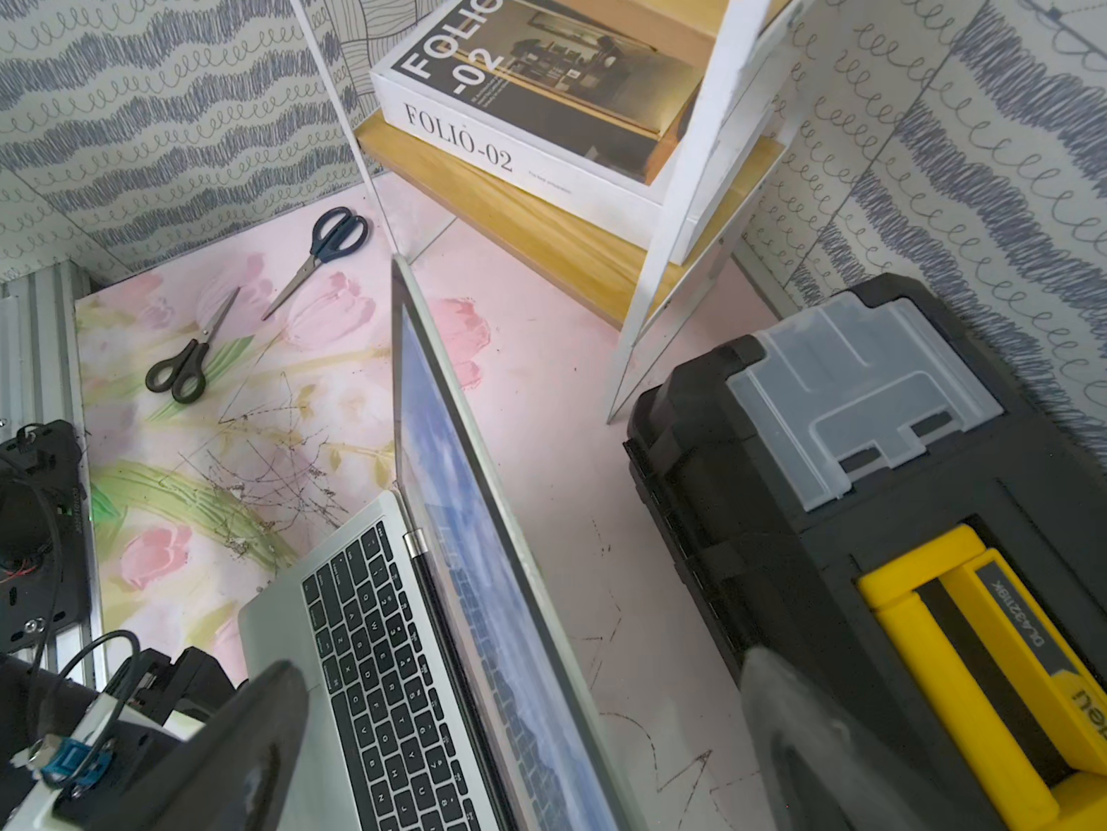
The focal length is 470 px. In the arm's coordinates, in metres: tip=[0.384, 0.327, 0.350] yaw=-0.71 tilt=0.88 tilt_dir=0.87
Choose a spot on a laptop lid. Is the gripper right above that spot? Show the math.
Laptop lid: pixel (570, 798)
Where the gripper would land: (522, 672)
Gap right in the picture ≈ 0.013 m
Gap up in the picture ≈ -0.029 m
Picture right, in the arm's axes = (cos(yaw), sin(yaw)) = (cos(-0.71), sin(-0.71)) = (0.758, -0.652)
Picture up, in the arm's axes = (-sin(yaw), cos(yaw)) = (0.652, 0.758)
Move = gap right · picture right + gap up · picture up = 0.013 · (0.758, -0.652) + (-0.029) · (0.652, 0.758) = (-0.009, -0.030) m
Goal = tip + move = (0.384, 0.327) + (-0.009, -0.030) = (0.375, 0.297) m
Length of the move = √((-0.009)² + (-0.030)²) = 0.031 m
Lined up (within 0.02 m)? 0.031 ≥ 0.02, so no
